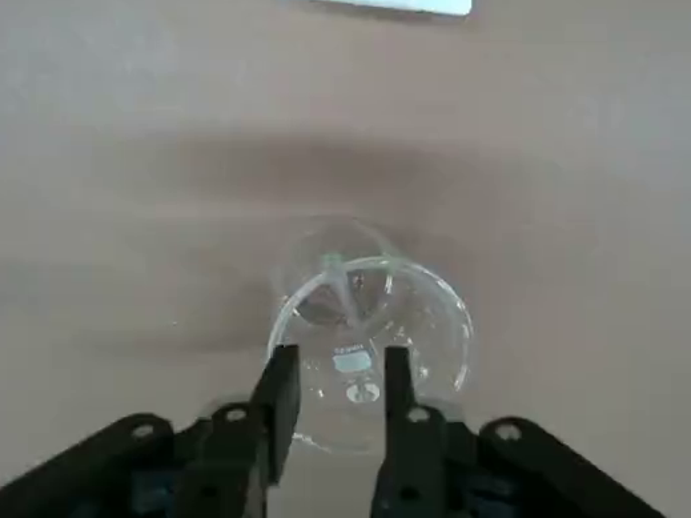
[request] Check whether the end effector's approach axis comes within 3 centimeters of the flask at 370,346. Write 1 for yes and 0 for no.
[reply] 0
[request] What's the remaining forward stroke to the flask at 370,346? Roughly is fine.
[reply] 5 inches
